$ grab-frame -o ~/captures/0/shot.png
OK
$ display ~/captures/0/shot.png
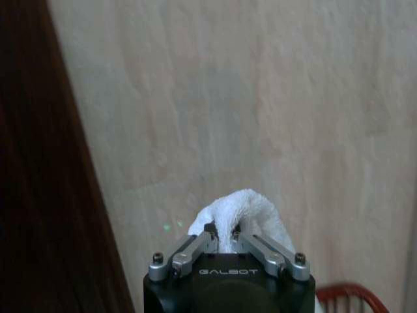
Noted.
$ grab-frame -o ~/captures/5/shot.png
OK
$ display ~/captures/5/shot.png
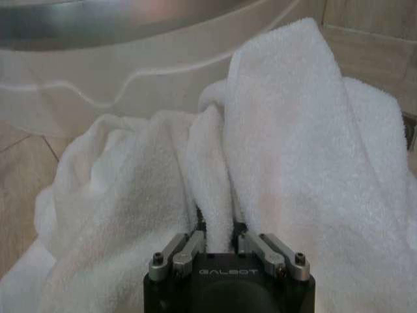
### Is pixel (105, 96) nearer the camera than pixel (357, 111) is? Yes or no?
No

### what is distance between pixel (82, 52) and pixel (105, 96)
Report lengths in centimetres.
The direct distance between pixel (82, 52) and pixel (105, 96) works out to 6.9 centimetres.

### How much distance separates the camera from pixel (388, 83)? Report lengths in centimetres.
The camera's distance to pixel (388, 83) comes out to 49.5 centimetres.

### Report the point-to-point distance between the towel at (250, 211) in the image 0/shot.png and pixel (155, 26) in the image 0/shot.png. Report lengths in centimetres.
A string stretched from the towel at (250, 211) in the image 0/shot.png to pixel (155, 26) in the image 0/shot.png would measure 20.1 centimetres.

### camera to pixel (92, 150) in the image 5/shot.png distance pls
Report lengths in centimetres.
Pixel (92, 150) in the image 5/shot.png sits 29.7 centimetres from the camera.

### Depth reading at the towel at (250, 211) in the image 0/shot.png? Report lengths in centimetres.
The towel at (250, 211) in the image 0/shot.png sits 17.9 centimetres from the camera.

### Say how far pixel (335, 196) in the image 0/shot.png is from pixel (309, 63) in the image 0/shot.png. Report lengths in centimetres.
Pixel (309, 63) in the image 0/shot.png lies at a distance from pixel (335, 196) in the image 0/shot.png of about 15.2 centimetres.

